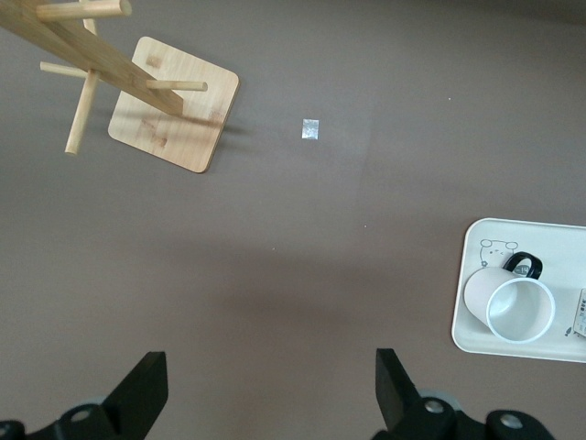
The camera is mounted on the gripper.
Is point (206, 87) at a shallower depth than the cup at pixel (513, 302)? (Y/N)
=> Y
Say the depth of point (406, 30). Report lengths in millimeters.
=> ~526 mm
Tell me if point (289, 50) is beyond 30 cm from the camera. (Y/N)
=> Y
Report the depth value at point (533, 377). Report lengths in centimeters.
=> ~58.1 cm
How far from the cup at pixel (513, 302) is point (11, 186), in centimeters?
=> ~81.8 cm
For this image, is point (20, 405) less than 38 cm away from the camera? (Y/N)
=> N
